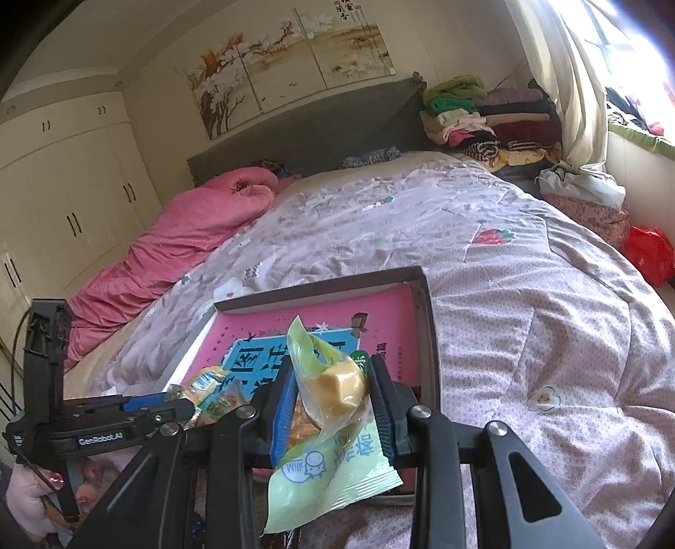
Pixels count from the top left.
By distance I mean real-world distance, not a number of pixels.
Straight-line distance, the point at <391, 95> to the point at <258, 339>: 2011 mm.
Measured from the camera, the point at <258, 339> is 307 mm away.
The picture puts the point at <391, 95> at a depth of 1478 mm.
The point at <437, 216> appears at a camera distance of 474 mm.
